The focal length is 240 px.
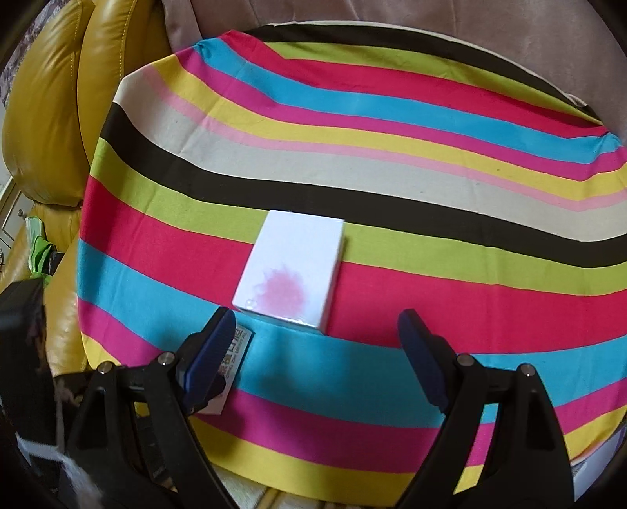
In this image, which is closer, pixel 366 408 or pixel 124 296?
pixel 366 408

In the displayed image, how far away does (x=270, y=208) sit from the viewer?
0.250 meters

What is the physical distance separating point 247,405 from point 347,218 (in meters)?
0.192

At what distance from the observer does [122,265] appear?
21.7 cm

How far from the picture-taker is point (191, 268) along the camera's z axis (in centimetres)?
22.0

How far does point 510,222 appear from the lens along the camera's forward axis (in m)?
0.217

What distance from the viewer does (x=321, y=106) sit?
1.161 feet

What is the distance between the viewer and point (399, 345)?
0.554ft

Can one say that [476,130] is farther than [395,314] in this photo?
Yes

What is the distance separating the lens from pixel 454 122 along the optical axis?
31.6cm

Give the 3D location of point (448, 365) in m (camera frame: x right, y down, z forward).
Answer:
(0.045, 0.042, 0.066)

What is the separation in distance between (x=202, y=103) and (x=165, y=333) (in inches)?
12.31

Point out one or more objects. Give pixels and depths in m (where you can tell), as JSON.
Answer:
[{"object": "striped cloth", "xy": [392, 219], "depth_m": 0.230}, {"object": "yellow leather armchair", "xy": [43, 118]}]

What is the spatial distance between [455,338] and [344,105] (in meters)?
0.369

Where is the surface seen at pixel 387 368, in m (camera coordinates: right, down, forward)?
(0.054, 0.095, 0.161)

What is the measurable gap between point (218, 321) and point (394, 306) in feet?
0.463

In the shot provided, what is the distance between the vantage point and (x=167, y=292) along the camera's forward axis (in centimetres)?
20.7

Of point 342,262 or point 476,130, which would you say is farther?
point 476,130
